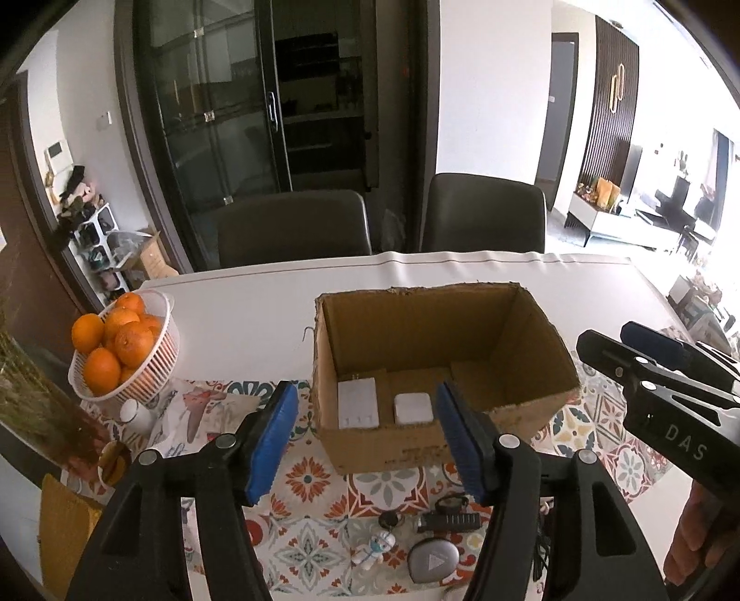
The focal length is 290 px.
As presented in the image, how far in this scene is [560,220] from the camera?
235.2 centimetres

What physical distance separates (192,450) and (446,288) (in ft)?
1.109

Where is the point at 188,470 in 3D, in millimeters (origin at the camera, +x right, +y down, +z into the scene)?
(-53, 46, 63)

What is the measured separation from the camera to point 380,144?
1.331 m

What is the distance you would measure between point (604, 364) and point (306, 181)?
316.8 cm

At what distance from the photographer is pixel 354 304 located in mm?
296

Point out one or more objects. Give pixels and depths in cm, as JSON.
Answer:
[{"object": "open cardboard box", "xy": [416, 453], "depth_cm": 24.2}, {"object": "white basket", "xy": [153, 370], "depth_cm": 34.6}, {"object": "small figurine keychain", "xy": [373, 548], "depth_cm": 21.7}, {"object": "white square block", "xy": [413, 408], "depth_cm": 32.3}, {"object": "white oblong block", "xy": [357, 403], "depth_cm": 33.2}, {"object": "black stick-shaped gadget", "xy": [451, 521], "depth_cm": 23.0}]

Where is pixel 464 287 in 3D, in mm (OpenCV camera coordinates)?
(106, -29, 297)

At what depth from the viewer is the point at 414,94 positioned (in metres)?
1.074

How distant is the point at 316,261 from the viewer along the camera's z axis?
1.946 ft

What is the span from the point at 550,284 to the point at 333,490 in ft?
1.871

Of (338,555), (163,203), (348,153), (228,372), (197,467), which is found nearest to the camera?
(197,467)

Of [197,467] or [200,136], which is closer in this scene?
[197,467]

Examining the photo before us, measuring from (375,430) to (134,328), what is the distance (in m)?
0.379

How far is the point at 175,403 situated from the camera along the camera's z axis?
10.36 inches

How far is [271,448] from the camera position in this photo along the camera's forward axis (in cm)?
8.3

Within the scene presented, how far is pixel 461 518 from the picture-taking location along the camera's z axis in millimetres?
232

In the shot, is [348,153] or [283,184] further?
[348,153]
